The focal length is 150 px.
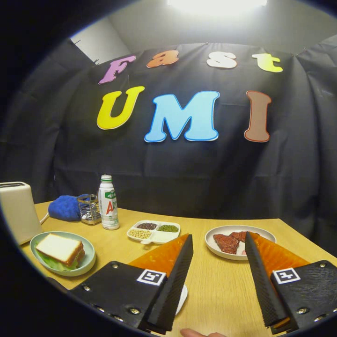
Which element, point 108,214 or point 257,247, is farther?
point 108,214

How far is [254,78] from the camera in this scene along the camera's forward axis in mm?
622

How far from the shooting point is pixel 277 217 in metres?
0.553

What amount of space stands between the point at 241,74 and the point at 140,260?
97.0cm

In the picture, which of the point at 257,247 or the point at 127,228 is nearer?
the point at 257,247

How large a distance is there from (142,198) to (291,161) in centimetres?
74.4

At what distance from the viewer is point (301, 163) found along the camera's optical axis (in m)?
0.506

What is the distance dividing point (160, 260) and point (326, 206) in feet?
2.537

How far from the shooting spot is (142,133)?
0.760 m

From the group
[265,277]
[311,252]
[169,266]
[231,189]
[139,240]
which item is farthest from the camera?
[231,189]

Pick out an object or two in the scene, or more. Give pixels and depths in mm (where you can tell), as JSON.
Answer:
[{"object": "wooden table", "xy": [217, 285], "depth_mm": 198}, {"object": "toaster", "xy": [17, 211]}, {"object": "pale green plate", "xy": [88, 262]}, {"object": "sandwich", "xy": [60, 248]}]

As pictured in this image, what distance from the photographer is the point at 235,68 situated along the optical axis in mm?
661

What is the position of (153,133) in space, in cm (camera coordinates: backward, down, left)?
(-74.1, -19.3, 7.8)

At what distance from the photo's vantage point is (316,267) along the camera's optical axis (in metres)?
0.036

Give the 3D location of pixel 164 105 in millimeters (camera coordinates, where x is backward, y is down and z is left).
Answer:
(-745, -371, 44)

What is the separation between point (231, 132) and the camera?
634 mm

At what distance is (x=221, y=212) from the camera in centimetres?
64.7

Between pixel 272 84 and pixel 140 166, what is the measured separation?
872 millimetres
